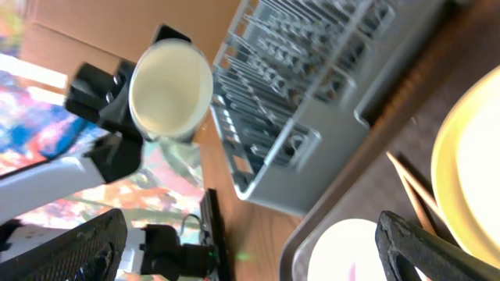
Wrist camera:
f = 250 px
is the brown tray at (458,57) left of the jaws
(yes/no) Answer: No.
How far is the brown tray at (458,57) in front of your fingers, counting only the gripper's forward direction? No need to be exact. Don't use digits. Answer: Nineteen centimetres.
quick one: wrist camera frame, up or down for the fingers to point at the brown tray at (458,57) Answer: Up.
